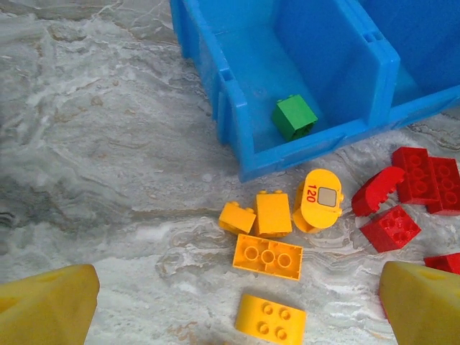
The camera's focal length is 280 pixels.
Measured left/right from the fingertips, the single green cube brick sits 0.06 meters to the right.
To be level with the single green cube brick, the gripper must still advance 0.24 meters.
